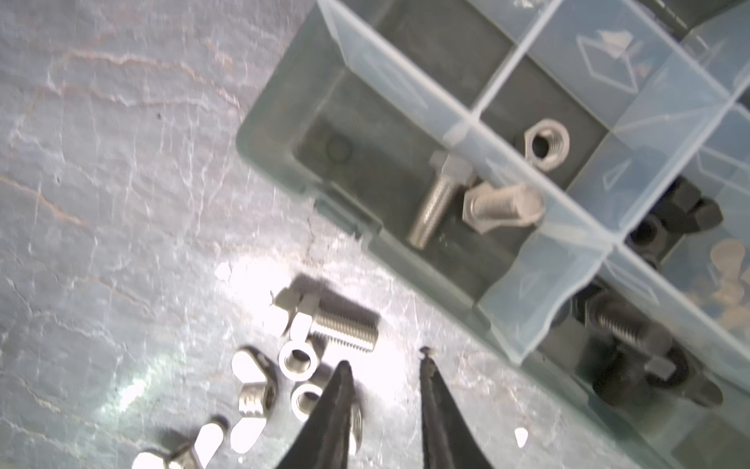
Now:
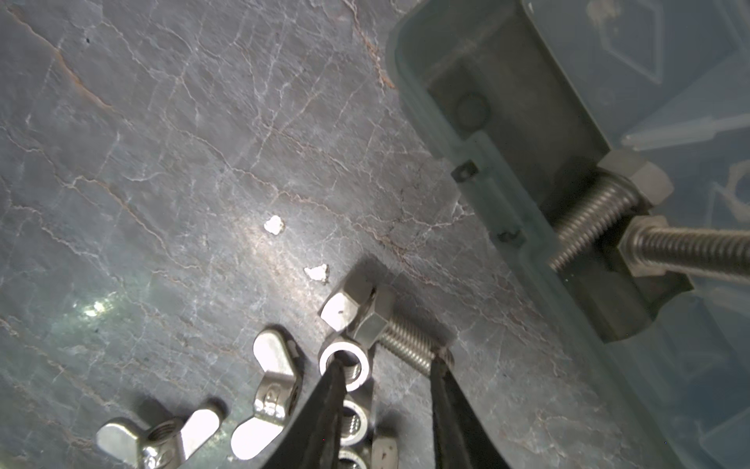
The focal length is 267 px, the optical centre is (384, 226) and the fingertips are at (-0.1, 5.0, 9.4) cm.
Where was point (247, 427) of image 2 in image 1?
[238, 427]
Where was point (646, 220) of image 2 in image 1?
[473, 192]
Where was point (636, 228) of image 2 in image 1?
[469, 200]
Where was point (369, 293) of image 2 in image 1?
[298, 300]
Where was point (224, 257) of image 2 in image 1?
[194, 306]
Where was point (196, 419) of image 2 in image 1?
[203, 433]
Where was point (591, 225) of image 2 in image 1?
[438, 206]
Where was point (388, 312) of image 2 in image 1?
[312, 310]
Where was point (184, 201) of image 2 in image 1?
[154, 274]
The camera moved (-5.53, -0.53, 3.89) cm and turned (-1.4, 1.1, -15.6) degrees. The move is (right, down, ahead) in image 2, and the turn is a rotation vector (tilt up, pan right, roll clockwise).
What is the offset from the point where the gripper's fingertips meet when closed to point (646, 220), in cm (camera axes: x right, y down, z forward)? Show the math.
In image 1: (473, 192)
Lens distortion: small
Without the rotation = (473, 192) rotated by (1.4, -1.1, 15.6) degrees = (474, 210)
Disparity in x = 474 - 646 = -172 px
Pixels from centre = 474 - 384 = 90 px
Depth = (focal length * move right - pixels from centre * move ahead) / disparity = (267 * (-5.53) - 90 * 3.89) / (-172) = (-1476.51 - 350.1) / (-172) = -1826.61 / (-172) = 10.6 cm
Right of the camera = (x - centre x) * depth / focal length = (646 - 384) * 10.6 / 267 = 10.4 cm
Down from the camera = (y - centre y) * depth / focal length = (220 - 226) * 10.6 / 267 = -0.2 cm
Offset = (right, down, depth) - fingertips = (10.4, -0.2, 10.6) - (-0.1, 5.0, 9.4) = (10.5, -5.2, 1.2) cm
Between the fingers? no
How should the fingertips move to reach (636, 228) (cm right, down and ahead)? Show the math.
In image 1: (469, 200)
Lens distortion: small
Without the rotation = (469, 200) rotated by (1.4, -1.1, 15.6) degrees = (468, 217)
Disparity in x = 468 - 636 = -168 px
Pixels from centre = 468 - 384 = 84 px
Depth = (focal length * move right - pixels from centre * move ahead) / disparity = (267 * (-5.53) - 84 * 3.89) / (-168) = (-1476.51 - 326.76) / (-168) = -1803.27 / (-168) = 10.7 cm
Right of the camera = (x - centre x) * depth / focal length = (636 - 384) * 10.7 / 267 = 10.1 cm
Down from the camera = (y - centre y) * depth / focal length = (228 - 226) * 10.7 / 267 = 0.1 cm
Offset = (right, down, depth) - fingertips = (10.1, 0.1, 10.7) - (-0.1, 5.0, 9.4) = (10.2, -4.9, 1.3) cm
Between the fingers? no
